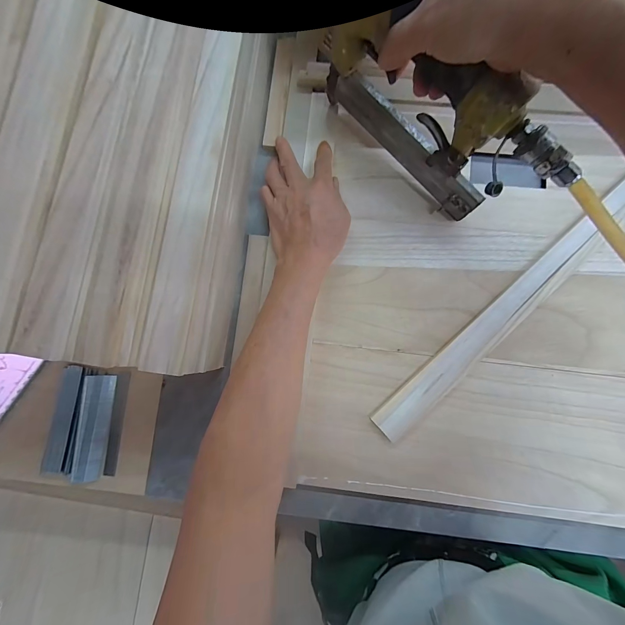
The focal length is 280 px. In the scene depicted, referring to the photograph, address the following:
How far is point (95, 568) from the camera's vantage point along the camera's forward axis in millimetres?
427

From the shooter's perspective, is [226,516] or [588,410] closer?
[226,516]

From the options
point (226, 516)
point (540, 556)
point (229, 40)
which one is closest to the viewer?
point (226, 516)

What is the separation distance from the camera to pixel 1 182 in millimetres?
212

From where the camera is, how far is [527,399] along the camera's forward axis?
308 millimetres

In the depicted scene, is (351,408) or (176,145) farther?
(351,408)

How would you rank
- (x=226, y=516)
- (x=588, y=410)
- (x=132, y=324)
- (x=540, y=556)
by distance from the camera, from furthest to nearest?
1. (x=540, y=556)
2. (x=588, y=410)
3. (x=132, y=324)
4. (x=226, y=516)

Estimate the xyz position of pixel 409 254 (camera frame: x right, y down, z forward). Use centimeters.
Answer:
(11.2, -6.7, 32.8)

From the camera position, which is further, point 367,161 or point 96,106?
point 367,161

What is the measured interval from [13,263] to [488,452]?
1.528 feet

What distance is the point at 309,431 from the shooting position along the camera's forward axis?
313 mm

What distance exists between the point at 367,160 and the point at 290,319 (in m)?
0.224

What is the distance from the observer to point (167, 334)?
0.238 metres

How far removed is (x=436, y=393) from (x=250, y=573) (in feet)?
0.754

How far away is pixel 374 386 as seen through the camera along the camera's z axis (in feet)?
1.036

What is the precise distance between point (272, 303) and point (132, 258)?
0.389 feet

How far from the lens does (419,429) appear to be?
307 mm

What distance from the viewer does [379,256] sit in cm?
32.8

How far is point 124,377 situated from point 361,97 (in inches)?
16.07

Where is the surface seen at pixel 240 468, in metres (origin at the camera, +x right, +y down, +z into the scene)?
(-0.052, 0.112, 0.203)

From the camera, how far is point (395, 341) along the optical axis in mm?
321

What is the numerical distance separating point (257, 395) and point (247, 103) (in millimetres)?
297

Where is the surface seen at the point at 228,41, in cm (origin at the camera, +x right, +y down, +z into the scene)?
(-7.8, -25.2, 26.3)
